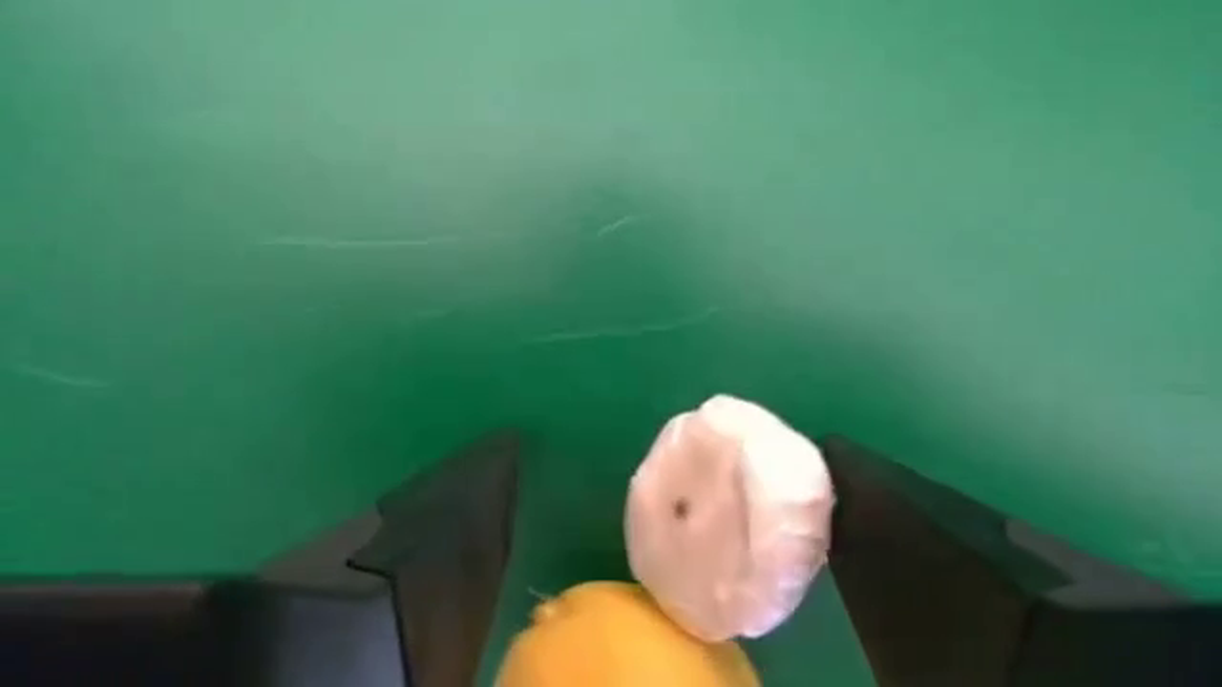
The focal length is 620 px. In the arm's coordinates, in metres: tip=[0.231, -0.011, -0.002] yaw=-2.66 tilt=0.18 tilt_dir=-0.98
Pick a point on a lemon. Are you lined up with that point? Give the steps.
Lemon: pixel (621, 640)
Going straight down, the gripper lands at: (674, 452)
Offset right in the image: about -0.008 m
Offset up in the image: about -0.024 m
Image right, in the arm's axes = (cos(yaw), sin(yaw)) = (cos(-2.66), sin(-2.66)) = (-0.886, -0.463)
Image up, in the arm's axes = (-sin(yaw), cos(yaw)) = (0.463, -0.886)
Move = offset right * image right + offset up * image up = -0.008 * (-0.886, -0.463) + (-0.024) * (0.463, -0.886) = (-0.004, 0.025) m
Goal = tip + move = (0.231, -0.011) + (-0.004, 0.025) = (0.227, 0.014) m
Length of the move = sqrt((-0.004)^2 + 0.025^2) = 0.025 m
Lined up (within 0.02 m)? 0.025 >= 0.02, so no
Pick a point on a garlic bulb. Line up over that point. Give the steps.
Garlic bulb: pixel (732, 516)
Going straight down, the gripper lands at: (674, 452)
Offset right in the image: about 0.008 m
Offset up in the image: about -0.003 m
Image right, in the arm's axes = (cos(yaw), sin(yaw)) = (cos(-2.66), sin(-2.66)) = (-0.886, -0.463)
Image up, in the arm's axes = (-sin(yaw), cos(yaw)) = (0.463, -0.886)
Move = offset right * image right + offset up * image up = 0.008 * (-0.886, -0.463) + (-0.003) * (0.463, -0.886) = (-0.008, -0.001) m
Goal = tip + move = (0.231, -0.011) + (-0.008, -0.001) = (0.223, -0.012) m
Length of the move = sqrt((-0.008)^2 + (-0.001)^2) = 0.008 m
Lined up already (within 0.02 m)? 0.008 < 0.02, so yes
